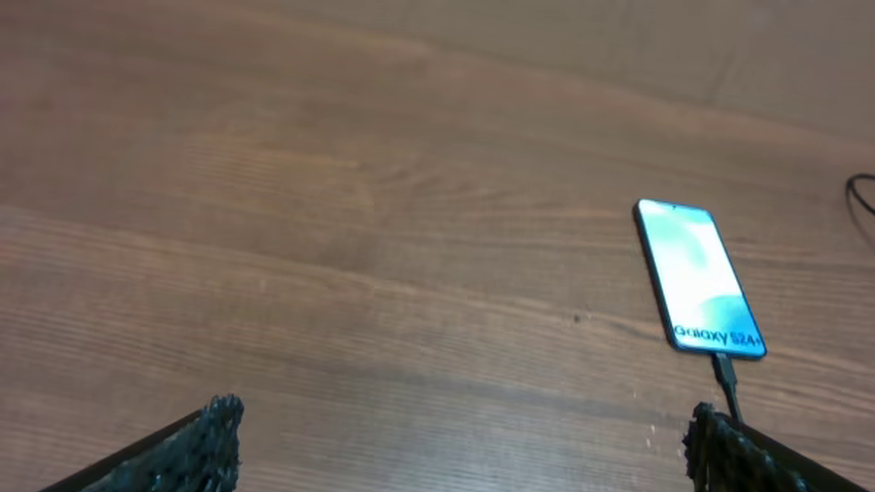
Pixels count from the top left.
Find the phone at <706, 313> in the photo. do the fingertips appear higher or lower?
Lower.
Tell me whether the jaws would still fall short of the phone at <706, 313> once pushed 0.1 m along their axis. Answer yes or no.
Yes.
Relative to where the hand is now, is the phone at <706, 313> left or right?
Right.
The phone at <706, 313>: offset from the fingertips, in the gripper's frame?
Right: 0.184 m, down: 0.123 m and forward: 0.241 m.
